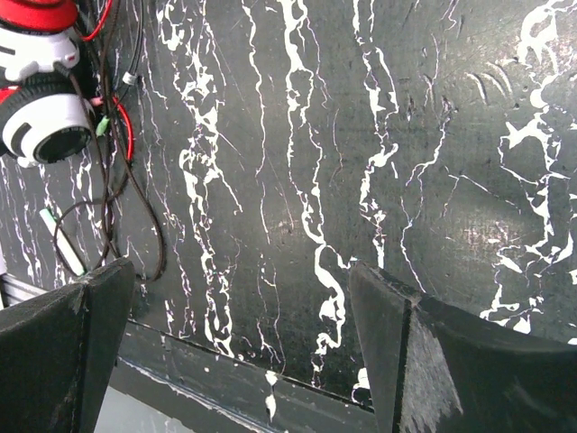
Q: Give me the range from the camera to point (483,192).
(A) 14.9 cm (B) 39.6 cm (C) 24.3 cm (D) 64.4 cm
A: C
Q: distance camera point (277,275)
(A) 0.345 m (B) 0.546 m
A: A
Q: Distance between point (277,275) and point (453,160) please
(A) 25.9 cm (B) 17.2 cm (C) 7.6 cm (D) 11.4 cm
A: B
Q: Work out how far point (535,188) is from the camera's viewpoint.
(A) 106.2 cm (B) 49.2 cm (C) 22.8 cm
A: C
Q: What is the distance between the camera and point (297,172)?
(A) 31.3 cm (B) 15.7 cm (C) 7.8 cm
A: A
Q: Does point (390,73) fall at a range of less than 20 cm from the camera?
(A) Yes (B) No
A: B
